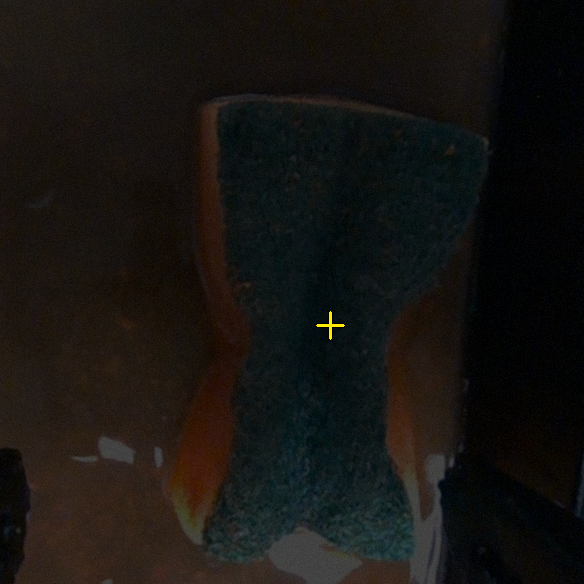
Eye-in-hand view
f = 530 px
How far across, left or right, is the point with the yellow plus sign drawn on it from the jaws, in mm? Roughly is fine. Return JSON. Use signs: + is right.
{"right_mm": 18}
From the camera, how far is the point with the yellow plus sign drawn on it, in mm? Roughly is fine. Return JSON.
{"answer_mm": 92}
